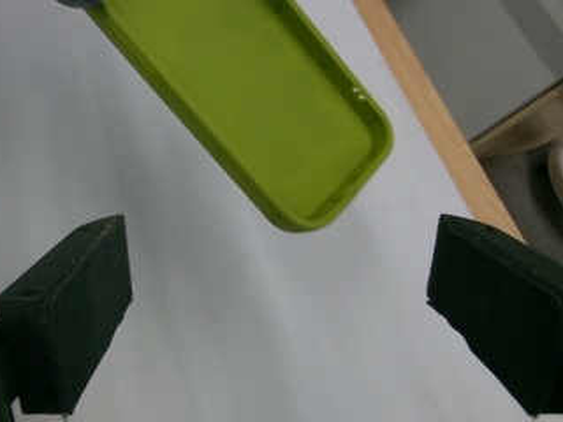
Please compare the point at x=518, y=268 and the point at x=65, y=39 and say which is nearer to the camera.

point at x=518, y=268

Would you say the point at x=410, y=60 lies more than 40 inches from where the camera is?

Nope.

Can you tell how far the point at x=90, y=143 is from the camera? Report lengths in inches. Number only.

9.4

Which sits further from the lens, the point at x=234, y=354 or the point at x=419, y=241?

point at x=419, y=241

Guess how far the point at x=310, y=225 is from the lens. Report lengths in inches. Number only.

5.8

